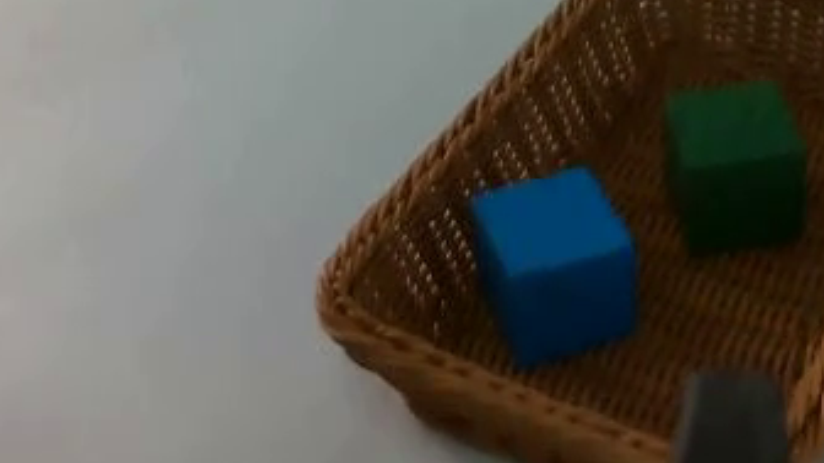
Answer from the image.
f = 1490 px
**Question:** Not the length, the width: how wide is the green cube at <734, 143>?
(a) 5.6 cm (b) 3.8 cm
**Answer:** a

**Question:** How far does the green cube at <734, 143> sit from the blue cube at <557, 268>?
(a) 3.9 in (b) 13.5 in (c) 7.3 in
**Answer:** a

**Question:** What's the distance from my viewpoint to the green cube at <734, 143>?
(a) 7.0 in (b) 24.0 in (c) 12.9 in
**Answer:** b

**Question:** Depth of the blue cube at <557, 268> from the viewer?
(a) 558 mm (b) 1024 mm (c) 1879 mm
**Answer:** a

